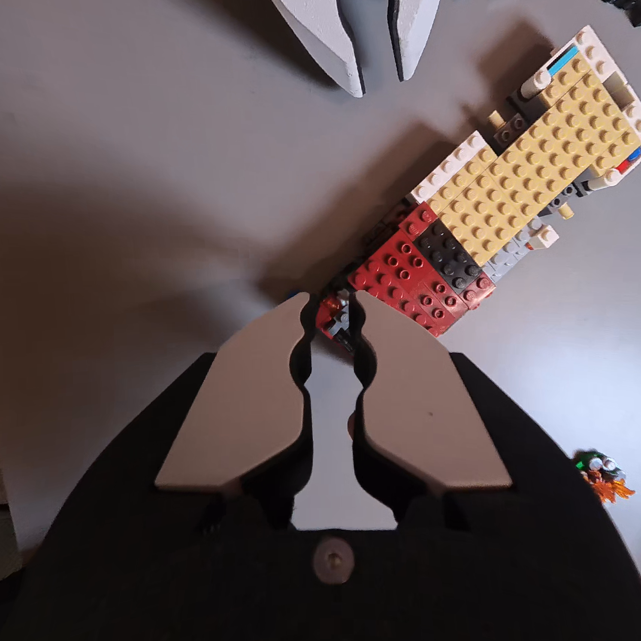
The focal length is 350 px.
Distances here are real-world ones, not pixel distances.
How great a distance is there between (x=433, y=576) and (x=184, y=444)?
0.167 ft

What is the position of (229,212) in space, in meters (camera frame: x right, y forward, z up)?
(-0.044, 0.170, 0.053)

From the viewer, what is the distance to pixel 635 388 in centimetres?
19.4

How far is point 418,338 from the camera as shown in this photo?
0.326 feet

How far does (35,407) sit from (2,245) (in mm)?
80

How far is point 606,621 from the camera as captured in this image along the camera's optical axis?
0.149 ft

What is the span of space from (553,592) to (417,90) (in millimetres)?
192

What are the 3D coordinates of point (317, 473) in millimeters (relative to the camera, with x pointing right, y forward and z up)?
(-1, 192, -84)

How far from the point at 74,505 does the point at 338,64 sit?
0.541 feet

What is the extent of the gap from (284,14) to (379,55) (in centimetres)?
5.6

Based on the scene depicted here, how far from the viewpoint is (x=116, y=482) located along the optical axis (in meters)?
0.07

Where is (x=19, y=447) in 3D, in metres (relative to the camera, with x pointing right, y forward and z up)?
(-0.152, 0.182, -0.064)

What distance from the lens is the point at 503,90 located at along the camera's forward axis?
16.7cm

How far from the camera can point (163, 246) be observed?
17.1 cm

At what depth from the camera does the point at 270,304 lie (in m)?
0.18

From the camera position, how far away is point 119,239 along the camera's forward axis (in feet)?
0.56

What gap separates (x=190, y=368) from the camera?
0.09 metres

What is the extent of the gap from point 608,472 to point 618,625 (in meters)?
0.20
